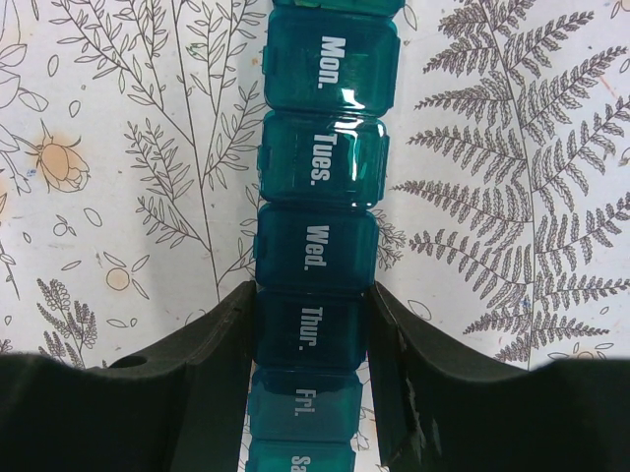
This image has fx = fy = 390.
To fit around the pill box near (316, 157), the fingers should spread 3 centimetres.
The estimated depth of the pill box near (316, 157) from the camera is 12 centimetres.
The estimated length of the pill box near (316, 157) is 4 centimetres.
